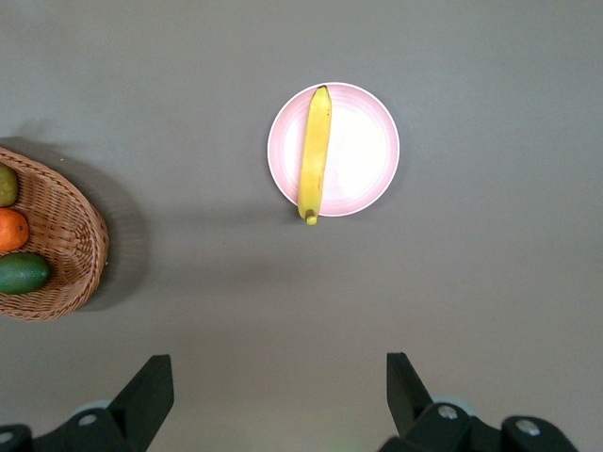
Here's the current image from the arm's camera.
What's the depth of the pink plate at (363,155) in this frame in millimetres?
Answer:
560
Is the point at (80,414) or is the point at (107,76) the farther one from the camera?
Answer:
point at (107,76)
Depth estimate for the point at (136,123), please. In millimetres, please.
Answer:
567
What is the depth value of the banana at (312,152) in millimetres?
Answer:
529
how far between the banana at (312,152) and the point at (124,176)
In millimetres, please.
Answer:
306
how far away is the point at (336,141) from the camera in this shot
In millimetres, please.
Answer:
558
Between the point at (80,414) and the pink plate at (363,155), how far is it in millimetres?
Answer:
509
